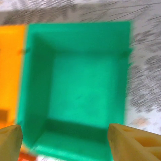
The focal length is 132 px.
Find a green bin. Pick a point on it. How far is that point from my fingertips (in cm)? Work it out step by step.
Where the fingertips would meet: at (65, 130), depth: about 9.3 cm
Green bin: at (37, 87), depth: about 18.1 cm
Ahead = object depth - fingertip depth = 18.1 - 9.3 = 8.8 cm
Right of the fingertips: about -3.7 cm
Down from the fingertips: about -2.6 cm
Straight-line distance = sqrt(ahead^2 + right^2 + down^2) = sqrt(8.8^2 + (-3.7)^2 + (-2.6)^2) = 9.9 cm
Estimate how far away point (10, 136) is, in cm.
7.6
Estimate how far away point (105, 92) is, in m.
0.202
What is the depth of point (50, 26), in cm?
15.2
